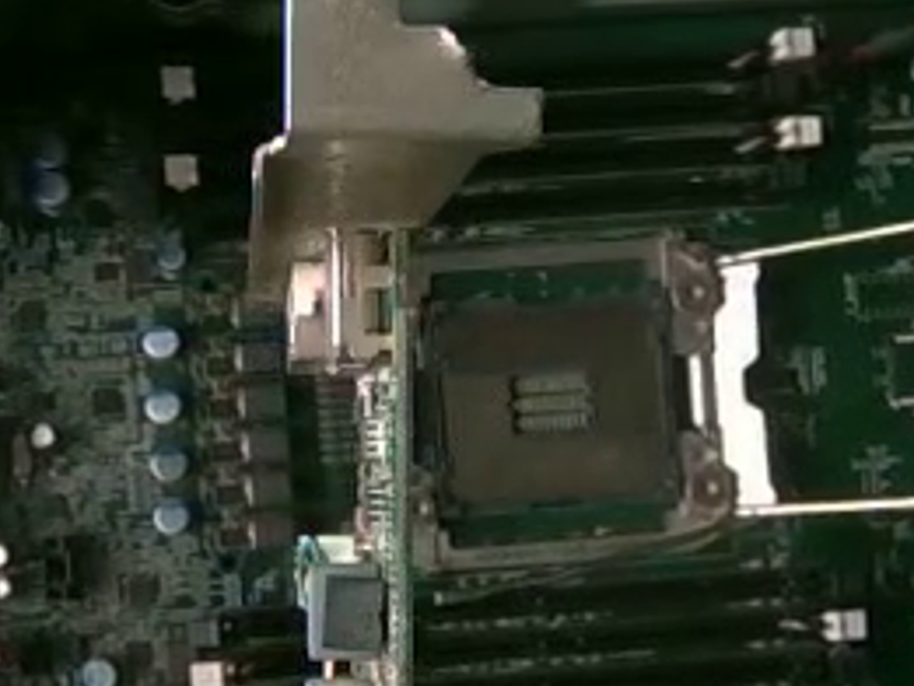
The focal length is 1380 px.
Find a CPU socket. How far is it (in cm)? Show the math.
Pixel: (565, 407)
Edge pixels: (560, 246), (578, 557)
Apparent size = √((578 − 560)² + (557 − 246)²) = 312 px
Actual size ≈ 7.5 cm
Distance = focal length × actual size / apparent size = 1380 × 7.5 / 312 = 33.2 cm
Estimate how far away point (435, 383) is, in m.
0.329
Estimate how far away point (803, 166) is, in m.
0.329
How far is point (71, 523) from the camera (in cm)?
33.0
